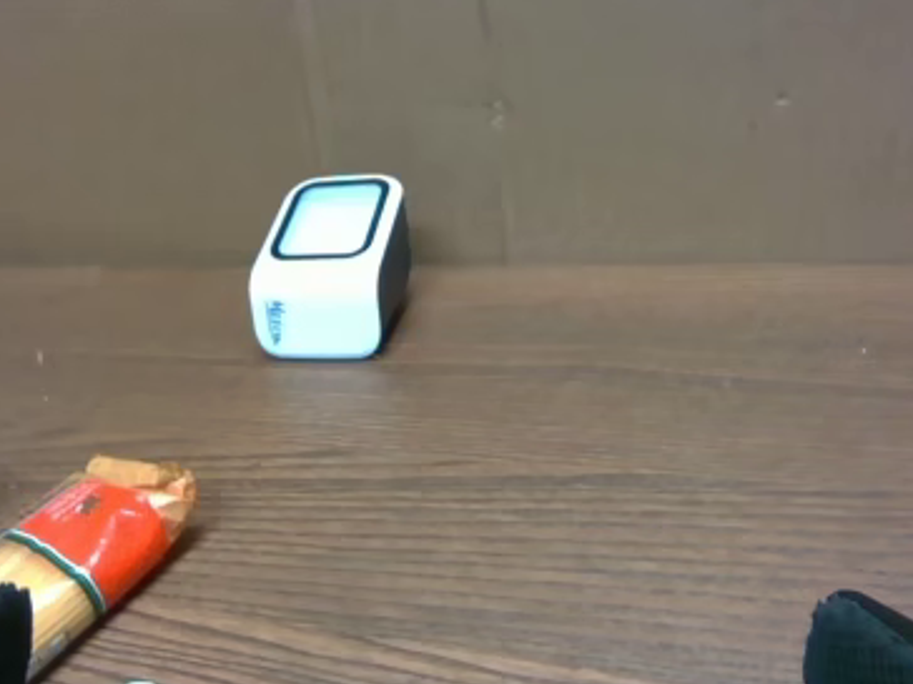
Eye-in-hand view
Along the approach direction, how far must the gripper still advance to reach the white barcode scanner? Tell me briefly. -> Looks like 416 millimeters.
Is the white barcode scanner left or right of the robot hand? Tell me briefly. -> From what I can see, left.
